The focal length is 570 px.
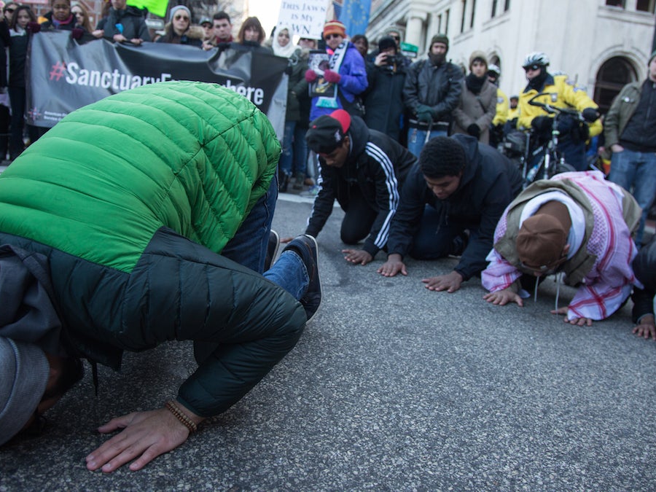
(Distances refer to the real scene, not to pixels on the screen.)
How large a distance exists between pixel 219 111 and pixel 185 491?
107 centimetres

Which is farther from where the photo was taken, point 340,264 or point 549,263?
point 340,264

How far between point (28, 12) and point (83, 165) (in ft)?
21.9

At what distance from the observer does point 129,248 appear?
134cm

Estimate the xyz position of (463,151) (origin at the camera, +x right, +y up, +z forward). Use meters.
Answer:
(0.84, 0.58, 3.53)

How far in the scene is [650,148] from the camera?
5657 millimetres

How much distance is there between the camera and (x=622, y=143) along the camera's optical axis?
19.1ft

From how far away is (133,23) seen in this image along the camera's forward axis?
22.6ft

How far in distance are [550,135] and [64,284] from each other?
5.68 meters

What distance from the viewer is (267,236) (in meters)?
2.13

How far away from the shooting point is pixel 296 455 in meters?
1.60

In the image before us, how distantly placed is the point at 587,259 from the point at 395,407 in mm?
1707

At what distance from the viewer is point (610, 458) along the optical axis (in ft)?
5.89

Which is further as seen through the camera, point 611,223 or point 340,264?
point 340,264

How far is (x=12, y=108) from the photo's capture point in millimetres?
6480

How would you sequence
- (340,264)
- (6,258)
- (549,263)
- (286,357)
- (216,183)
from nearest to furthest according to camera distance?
(6,258) → (216,183) → (286,357) → (549,263) → (340,264)

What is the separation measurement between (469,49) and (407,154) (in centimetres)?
2334

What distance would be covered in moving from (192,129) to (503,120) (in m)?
6.80

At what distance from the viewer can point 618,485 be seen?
165 cm

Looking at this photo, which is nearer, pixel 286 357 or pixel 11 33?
pixel 286 357

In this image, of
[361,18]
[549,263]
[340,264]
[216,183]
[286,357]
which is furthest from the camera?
[361,18]

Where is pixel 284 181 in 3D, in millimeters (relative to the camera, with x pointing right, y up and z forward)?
(-525, 782, 6869)

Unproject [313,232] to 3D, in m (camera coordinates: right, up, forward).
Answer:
(-0.11, 0.09, 3.98)
